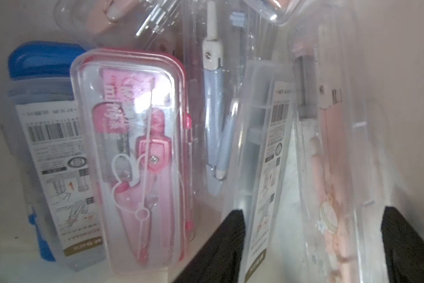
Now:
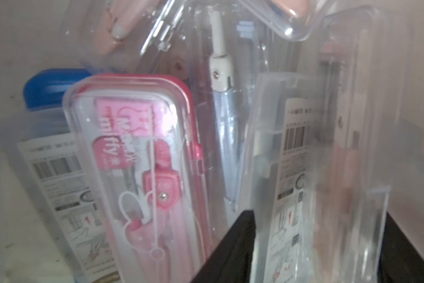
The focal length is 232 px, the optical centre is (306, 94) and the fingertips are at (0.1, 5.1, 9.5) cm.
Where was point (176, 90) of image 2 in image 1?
[174, 66]
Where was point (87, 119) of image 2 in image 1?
[90, 86]
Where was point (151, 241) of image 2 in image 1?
[137, 201]
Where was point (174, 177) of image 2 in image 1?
[166, 143]
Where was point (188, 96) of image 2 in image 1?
[184, 72]
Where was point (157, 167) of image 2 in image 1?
[152, 133]
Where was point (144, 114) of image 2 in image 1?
[146, 85]
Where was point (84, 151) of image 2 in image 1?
[84, 115]
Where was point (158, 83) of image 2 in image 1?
[159, 59]
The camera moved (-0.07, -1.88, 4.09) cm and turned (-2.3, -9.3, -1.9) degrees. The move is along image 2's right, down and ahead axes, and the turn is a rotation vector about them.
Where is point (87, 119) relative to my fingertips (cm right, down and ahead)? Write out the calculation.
Match in image 1: (90, 86)
Lens distortion: small
Corrected for the turn = (90, 86) rotated by (2.3, 9.3, 1.9) degrees = (152, 72)
Shift in x = 152 − 87 = 65 px
Pixels from centre = 152 − 306 = -154 px
Depth = (focal length × move right − pixels from centre × move ahead) ÷ shift = (232 × (-0.07) − (-154) × 4.09) ÷ 65 = (-16.24 − (-629.86)) ÷ 65 = 613.62 ÷ 65 = 9.4 cm
Right of the camera = (x − centre x) × depth ÷ focal length = (87 − 306) × 9.4 ÷ 232 = -8.9 cm
Down from the camera = (y − centre y) × depth ÷ focal length = (119 − 94) × 9.4 ÷ 232 = 1.0 cm
Offset = (right, down, depth) − fingertips = (-8.9, 1.0, 9.4) − (0.1, 5.1, 9.5) = (-9.0, -4.1, -0.1) cm
Would closing now pinch that exact spot? no
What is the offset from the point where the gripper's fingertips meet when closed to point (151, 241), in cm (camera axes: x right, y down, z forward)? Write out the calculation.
Match in image 1: (137, 201)
Lens distortion: small
Corrected for the turn = (137, 201) rotated by (2.3, 9.3, 1.9) degrees = (188, 176)
Shift in y = 176 − 241 = -65 px
Pixels from centre = 176 − 94 = 82 px
Depth = (focal length × move down − pixels from centre × move ahead) ÷ shift = (232 × (-1.88) − 82 × 4.09) ÷ (-65) = (-436.16 − 335.38) ÷ (-65) = -771.54 ÷ (-65) = 11.9 cm
Right of the camera ≈ -8.0 cm
Down from the camera ≈ 7.0 cm
Offset = (right, down, depth) − fingertips = (-8.0, 7.0, 11.9) − (0.1, 5.1, 9.5) = (-8.1, 1.9, 2.4) cm
Would closing now pinch that exact spot? no
